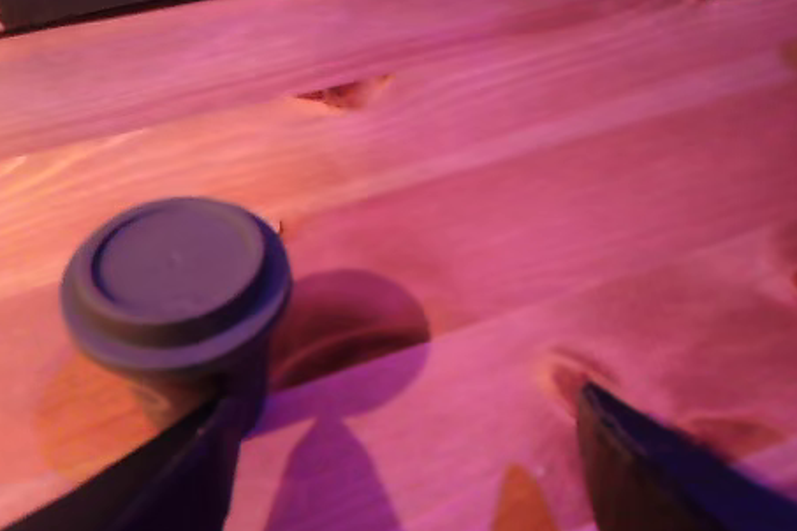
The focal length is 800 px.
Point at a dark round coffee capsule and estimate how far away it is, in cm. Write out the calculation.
Position in the image: (175, 296)
Edge pixels: (61, 304), (289, 278)
Size in the image = √((289 - 61)² + (304 - 278)²) = 229 px
Physical size ≈ 3.5 cm
Depth = focal length · physical size / size in the image = 800 · 3.5 / 229 = 12.2 cm
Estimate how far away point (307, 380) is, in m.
0.161
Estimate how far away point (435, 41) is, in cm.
24.9
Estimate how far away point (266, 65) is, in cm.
23.9
